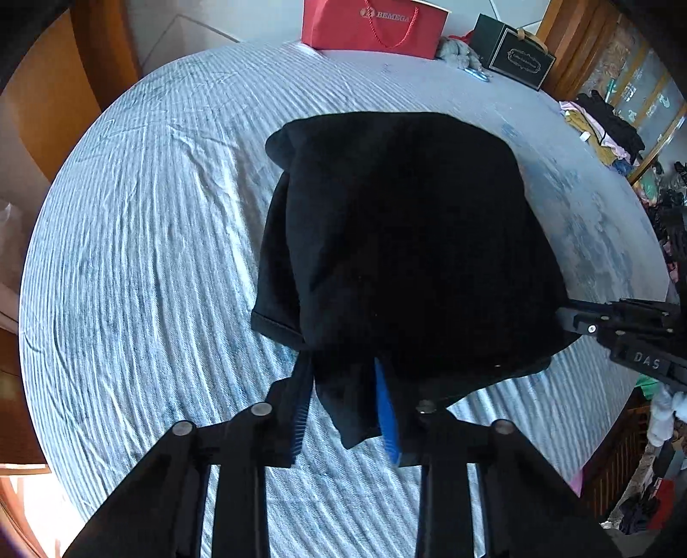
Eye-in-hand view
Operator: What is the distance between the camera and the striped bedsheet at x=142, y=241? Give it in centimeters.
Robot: Looks like 15.9 cm.
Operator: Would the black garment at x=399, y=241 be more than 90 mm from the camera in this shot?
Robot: yes
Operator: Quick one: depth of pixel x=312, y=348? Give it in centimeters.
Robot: Somewhere near 12.2 cm.
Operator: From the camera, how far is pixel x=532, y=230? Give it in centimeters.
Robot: Around 17.1 cm.
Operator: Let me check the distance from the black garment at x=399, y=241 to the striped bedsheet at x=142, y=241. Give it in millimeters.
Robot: Approximately 186 mm.
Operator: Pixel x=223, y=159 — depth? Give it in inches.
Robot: It's 7.7 in away.
